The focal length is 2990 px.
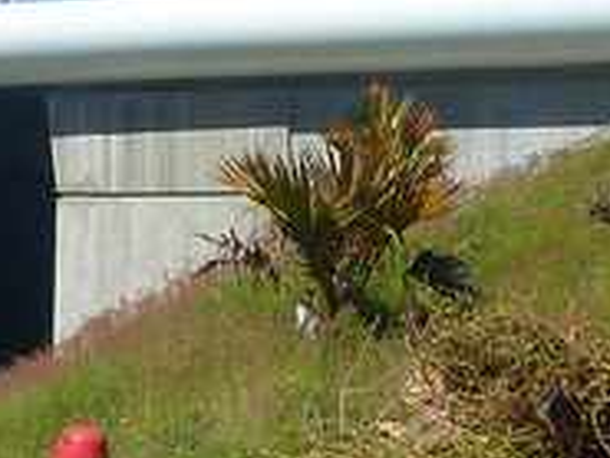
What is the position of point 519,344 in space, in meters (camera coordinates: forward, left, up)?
(14.30, -1.02, -0.55)

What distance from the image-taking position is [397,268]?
19.3 metres

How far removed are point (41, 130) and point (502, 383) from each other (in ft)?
76.7

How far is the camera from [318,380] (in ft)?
58.3

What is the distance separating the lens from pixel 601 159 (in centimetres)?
2160

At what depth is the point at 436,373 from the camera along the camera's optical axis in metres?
14.6

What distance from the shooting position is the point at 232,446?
1655 centimetres

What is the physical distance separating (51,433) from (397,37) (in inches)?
223

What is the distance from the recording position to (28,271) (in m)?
40.1

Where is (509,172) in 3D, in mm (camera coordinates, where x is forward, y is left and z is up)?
(22796, -1549, 425)

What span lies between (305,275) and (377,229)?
4.41ft

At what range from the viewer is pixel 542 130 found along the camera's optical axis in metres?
23.3

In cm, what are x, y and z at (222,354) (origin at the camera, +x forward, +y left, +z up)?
(1922, 53, -81)

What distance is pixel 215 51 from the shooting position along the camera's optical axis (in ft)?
78.5

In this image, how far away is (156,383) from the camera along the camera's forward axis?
62.2 ft
